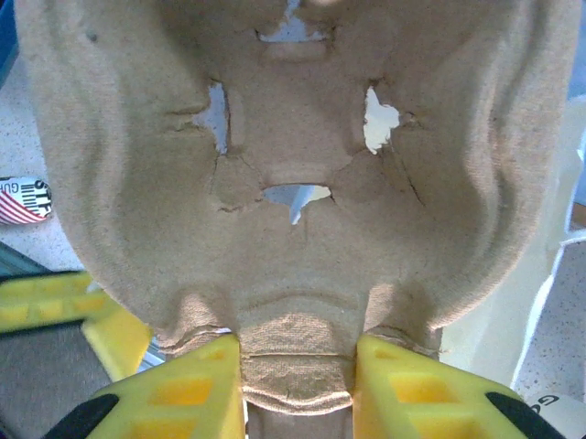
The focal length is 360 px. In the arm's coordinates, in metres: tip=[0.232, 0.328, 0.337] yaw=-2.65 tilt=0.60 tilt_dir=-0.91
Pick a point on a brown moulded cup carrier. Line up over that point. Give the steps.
Brown moulded cup carrier: pixel (293, 137)
Going straight down, the gripper lands at: (299, 356)
Error right in the picture ≈ -0.002 m
Error up in the picture ≈ 0.062 m
Picture right, in the arm's axes = (cos(yaw), sin(yaw)) = (cos(-2.65), sin(-2.65)) = (-0.882, -0.472)
Picture up, in the arm's axes = (-sin(yaw), cos(yaw)) = (0.472, -0.882)
Move = error right · picture right + error up · picture up = -0.002 · (-0.882, -0.472) + 0.062 · (0.472, -0.882) = (0.031, -0.054) m
New position = tip + move = (0.232, 0.328) + (0.031, -0.054) = (0.263, 0.274) m
Length of the move = √(0.031² + (-0.054)²) = 0.062 m
Lined up before the move (within 0.02 m)? 0.062 ≥ 0.02, so no
